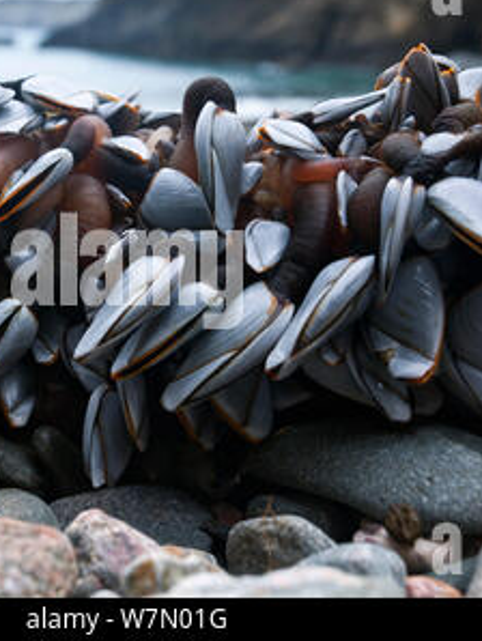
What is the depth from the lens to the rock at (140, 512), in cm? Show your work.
Edges: (50, 505), (209, 533)
Actual size parallel to the image plane ≈ 4.3 cm
Size in pixels = √((209 - 50)² + (533 - 505)²) = 161 px
Focal length ≈ 800 px
Distance = focal length × actual size / size in pixels = 800 × 4.3 / 161 = 21.4 cm
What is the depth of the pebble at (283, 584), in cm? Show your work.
Edges: (159, 594), (406, 593)
Actual size parallel to the image plane ≈ 4.3 cm
Size in pixels = √((406 - 159)² + (594 - 593)²) = 247 px
Distance = focal length × actual size / size in pixels = 800 × 4.3 / 247 = 13.9 cm
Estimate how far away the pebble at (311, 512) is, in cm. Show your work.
Edges: (249, 500), (356, 528)
Actual size parallel to the image plane ≈ 2.9 cm
Size in pixels = √((356 - 249)² + (528 - 500)²) = 111 px
Distance = focal length × actual size / size in pixels = 800 × 2.9 / 111 = 20.9 cm
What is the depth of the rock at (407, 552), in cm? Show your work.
Edges: (353, 534), (433, 561)
Actual size parallel to the image plane ≈ 2.0 cm
Size in pixels = √((433 - 353)² + (561 - 534)²) = 84 px
Distance = focal length × actual size / size in pixels = 800 × 2.0 / 84 = 19.0 cm
